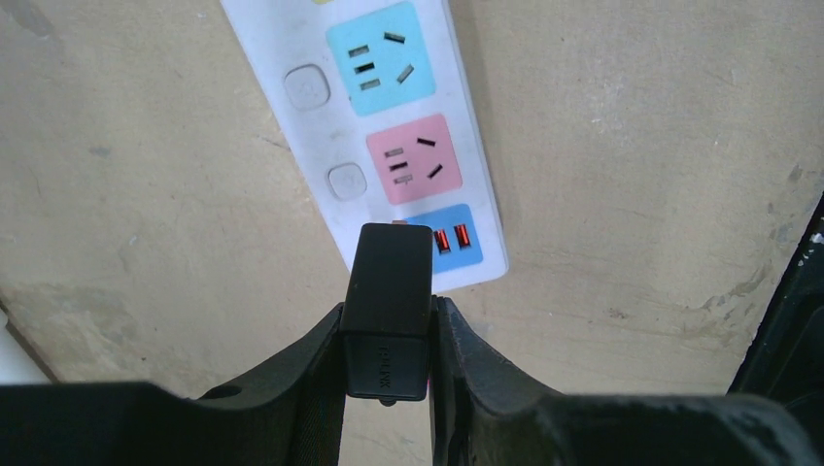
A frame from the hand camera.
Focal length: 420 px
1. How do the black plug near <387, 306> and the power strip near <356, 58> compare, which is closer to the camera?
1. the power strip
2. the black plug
2
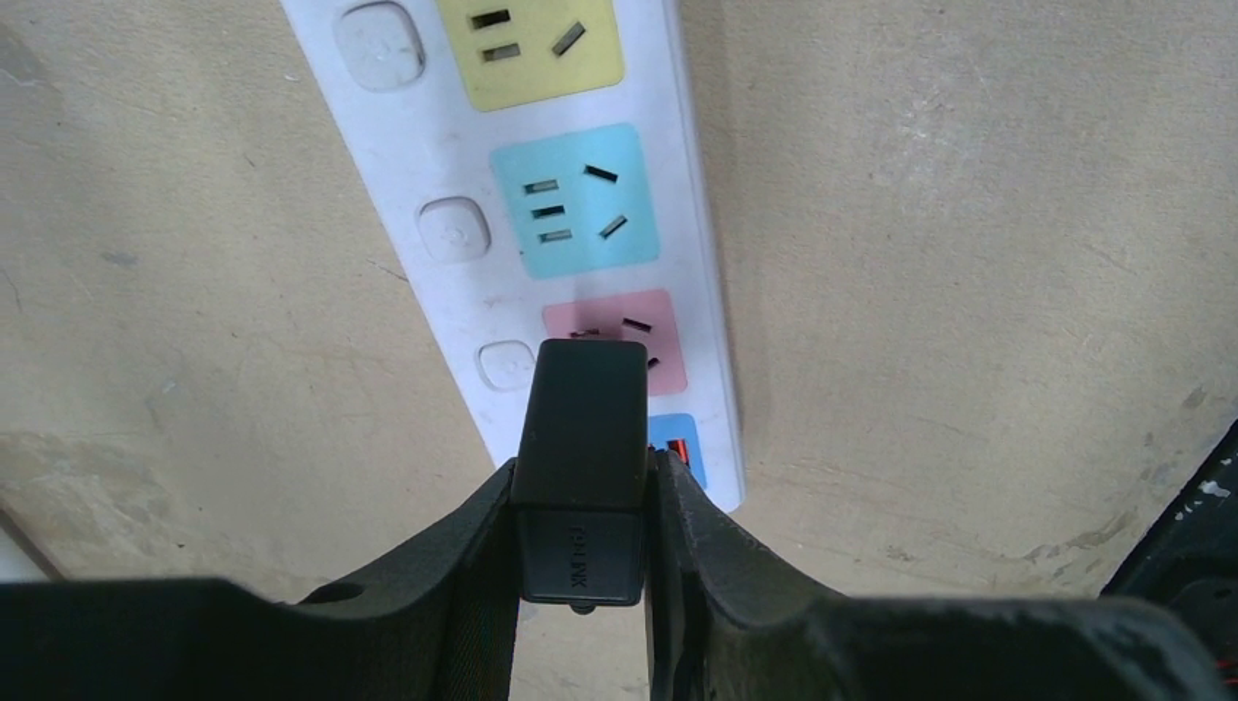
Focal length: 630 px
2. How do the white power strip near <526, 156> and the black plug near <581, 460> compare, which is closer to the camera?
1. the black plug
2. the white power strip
1
